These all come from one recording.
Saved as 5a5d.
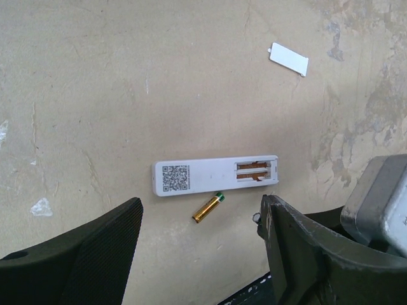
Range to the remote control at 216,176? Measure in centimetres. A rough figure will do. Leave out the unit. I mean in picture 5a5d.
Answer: 30
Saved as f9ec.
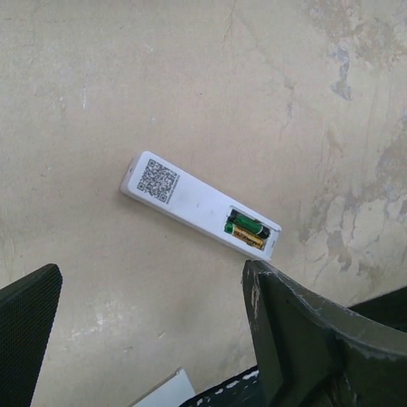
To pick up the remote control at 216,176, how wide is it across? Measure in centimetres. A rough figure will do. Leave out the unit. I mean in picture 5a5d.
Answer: 4
